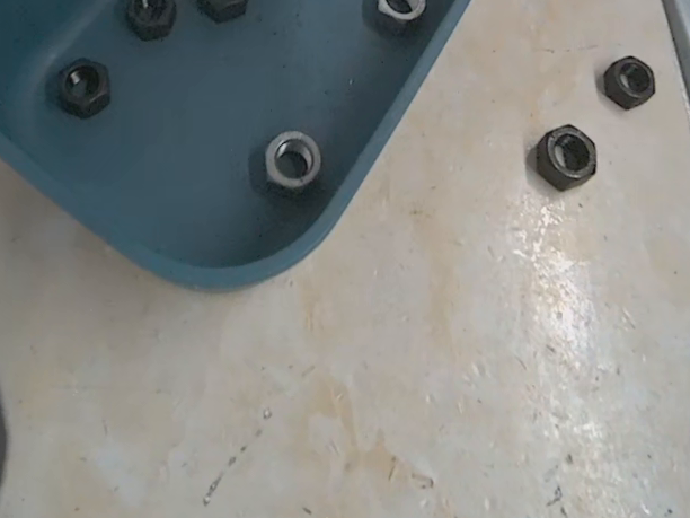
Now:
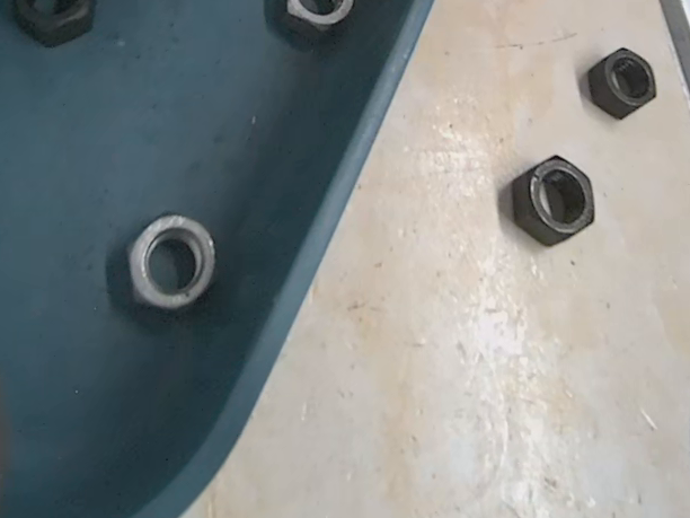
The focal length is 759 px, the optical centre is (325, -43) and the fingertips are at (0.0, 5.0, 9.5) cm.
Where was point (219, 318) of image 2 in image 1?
[314, 197]
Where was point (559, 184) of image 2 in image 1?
[570, 145]
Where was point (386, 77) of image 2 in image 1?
[428, 51]
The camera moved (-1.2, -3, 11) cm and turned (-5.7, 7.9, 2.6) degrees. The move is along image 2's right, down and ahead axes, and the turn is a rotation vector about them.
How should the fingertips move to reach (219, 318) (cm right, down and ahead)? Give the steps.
Same point in image 1: (314, 197)
Lens distortion: small
With the camera's turn undone = (314, 197) rotated by (5.7, -7.9, -2.6) degrees = (219, 121)
Shift in y = 121 - 318 = -197 px
Pixels from centre = 121 - (-43) = 164 px
Depth = (focal length * move down - pixels from centre * move ahead) / shift = (759 * (-3) - 164 * 11) / (-197) = (-2277 - 1804) / (-197) = -4081 / (-197) = 20.7 cm
Right of the camera: about -2.9 cm
Down from the camera: about 9.2 cm
From the fingertips = (right, down, depth) - fingertips = (-2.9, 9.2, 20.7) - (0.0, 5.0, 9.5) = (-2.9, 4.2, 11.2) cm
Between the fingers? no
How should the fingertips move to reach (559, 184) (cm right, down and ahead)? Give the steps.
Same point in image 1: (570, 145)
Lens distortion: small
With the camera's turn undone = (570, 145) rotated by (5.7, -7.9, -2.6) degrees = (461, 53)
Shift in y = 53 - 184 = -131 px
Pixels from centre = 53 - (-43) = 96 px
Depth = (focal length * move down - pixels from centre * move ahead) / shift = (759 * (-3) - 96 * 11) / (-131) = (-2277 - 1056) / (-131) = -3333 / (-131) = 25.4 cm
Right of the camera: about 7.8 cm
Down from the camera: about 7.1 cm
From the fingertips = (right, down, depth) - fingertips = (7.8, 7.1, 25.4) - (0.0, 5.0, 9.5) = (7.8, 2.1, 15.9) cm
Between the fingers? no
